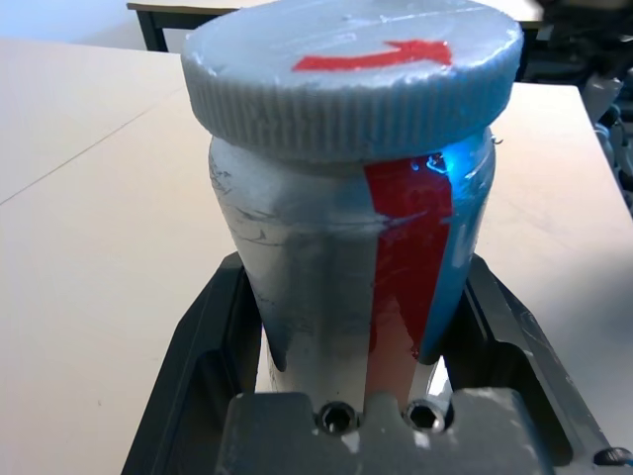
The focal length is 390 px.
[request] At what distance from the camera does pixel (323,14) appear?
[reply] ~8 centimeters
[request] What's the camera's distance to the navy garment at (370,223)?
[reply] I don't see a navy garment.
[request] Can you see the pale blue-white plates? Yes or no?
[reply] No
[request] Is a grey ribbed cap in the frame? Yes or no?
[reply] Yes
